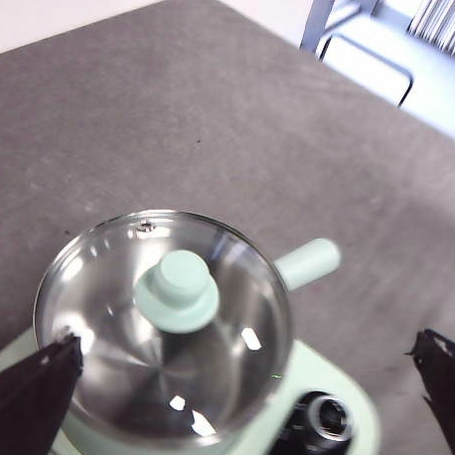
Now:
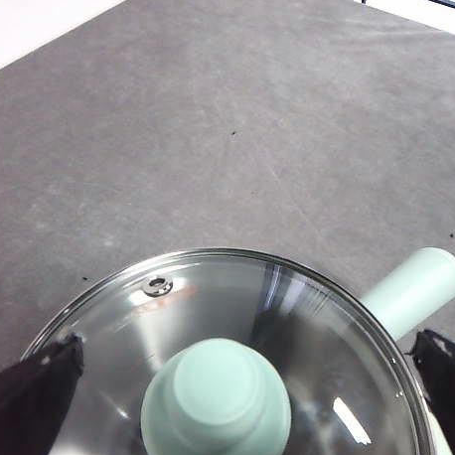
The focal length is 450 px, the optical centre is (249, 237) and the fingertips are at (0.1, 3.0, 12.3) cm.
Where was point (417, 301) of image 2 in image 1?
[307, 269]
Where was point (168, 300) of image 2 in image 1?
[151, 238]
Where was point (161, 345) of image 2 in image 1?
[144, 266]
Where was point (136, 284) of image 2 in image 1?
[132, 224]
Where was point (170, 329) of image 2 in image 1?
[149, 255]
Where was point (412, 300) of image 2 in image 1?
[304, 268]
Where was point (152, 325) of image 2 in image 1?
[140, 251]
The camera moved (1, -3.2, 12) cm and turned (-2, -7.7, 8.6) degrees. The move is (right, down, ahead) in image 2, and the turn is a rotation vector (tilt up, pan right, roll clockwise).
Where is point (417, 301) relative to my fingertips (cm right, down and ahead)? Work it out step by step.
Match in image 1: (307, 269)
Lens distortion: small
Corrected for the turn = (307, 269) rotated by (2, 7.7, -8.6) degrees = (373, 240)
Disparity in y = 240 - 301 = -61 px
Pixels from centre = 240 - 237 = 3 px
Depth = (focal length * move down - pixels from centre * move ahead) / disparity = (450 * (-3.2) - 3 * 12) / (-61) = (-1440 - 36) / (-61) = -1476 / (-61) = 24.2 cm
Right of the camera = (x - centre x) * depth / focal length = (417 - 249) * 24.2 / 450 = 9.0 cm
Down from the camera = (y - centre y) * depth / focal length = (301 - 237) * 24.2 / 450 = 3.4 cm
From the fingertips = (right, down, depth) - fingertips = (9.0, 3.4, 24.2) - (0.1, 3.0, 12.3) = (8.9, 0.4, 11.9) cm
Between the fingers? no
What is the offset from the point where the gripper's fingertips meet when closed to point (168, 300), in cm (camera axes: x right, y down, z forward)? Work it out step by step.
Match in image 1: (151, 238)
Lens distortion: small
Corrected for the turn = (151, 238) rotated by (2, 7.7, -8.6) degrees = (213, 232)
Disparity in y = 232 - 300 = -68 px
Pixels from centre = 232 - 237 = -5 px
Depth = (focal length * move down - pixels from centre * move ahead) / disparity = (450 * (-3.2) - (-5) * 12) / (-68) = (-1440 - (-60)) / (-68) = -1380 / (-68) = 20.3 cm
Right of the camera = (x - centre x) * depth / focal length = (168 - 249) * 20.3 / 450 = -3.7 cm
Down from the camera = (y - centre y) * depth / focal length = (300 - 237) * 20.3 / 450 = 2.8 cm
From the fingertips = (right, down, depth) - fingertips = (-3.7, 2.8, 20.3) - (0.1, 3.0, 12.3) = (-3.8, -0.2, 8.0) cm
Between the fingers? no
